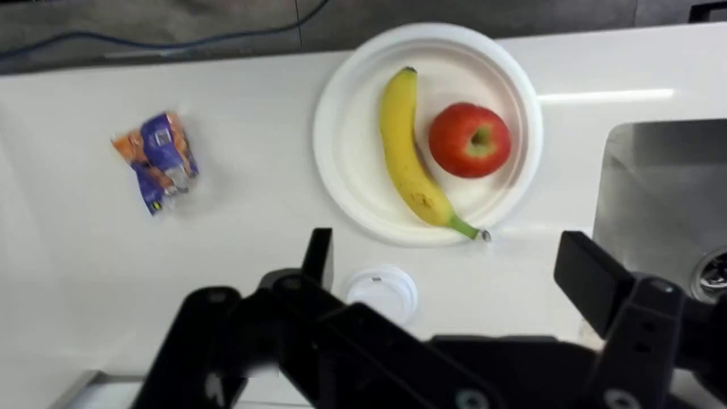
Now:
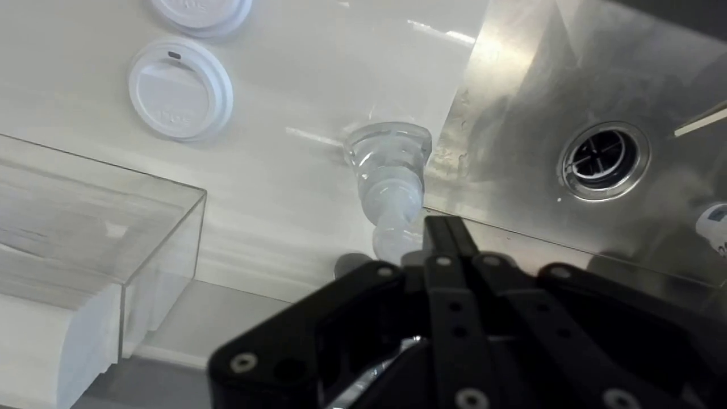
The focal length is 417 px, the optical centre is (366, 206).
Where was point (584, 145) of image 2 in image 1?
[708, 266]
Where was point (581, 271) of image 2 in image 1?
on the gripper
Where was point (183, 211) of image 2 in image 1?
out of view
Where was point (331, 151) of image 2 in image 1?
hidden
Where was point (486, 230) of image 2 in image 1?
hidden
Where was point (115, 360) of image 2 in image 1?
out of view
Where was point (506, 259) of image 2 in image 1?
on the gripper
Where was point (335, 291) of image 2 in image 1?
on the gripper
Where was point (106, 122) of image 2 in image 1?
hidden
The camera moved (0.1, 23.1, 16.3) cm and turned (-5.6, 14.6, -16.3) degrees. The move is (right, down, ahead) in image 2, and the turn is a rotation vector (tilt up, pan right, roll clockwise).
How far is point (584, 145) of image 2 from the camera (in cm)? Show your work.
Same point in image 1: (708, 266)
Lens distortion: small
Corrected for the turn = (708, 266) rotated by (5.6, -14.6, 16.3) degrees = (536, 285)
Shift in y = 285 - 145 = 140 px
Pixels from centre = 285 - 206 = 79 px
Depth = (focal length · move down - pixels from centre · move ahead) / shift = (417 · 23.1 - 79 · 16.3) / 140 = (9632.7 - 1287.7) / 140 = 8345 / 140 = 59.6 cm
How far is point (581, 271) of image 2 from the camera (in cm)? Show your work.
Same point in image 1: it moves with the camera, so can't triangulate
Depth ≈ 12.2 cm
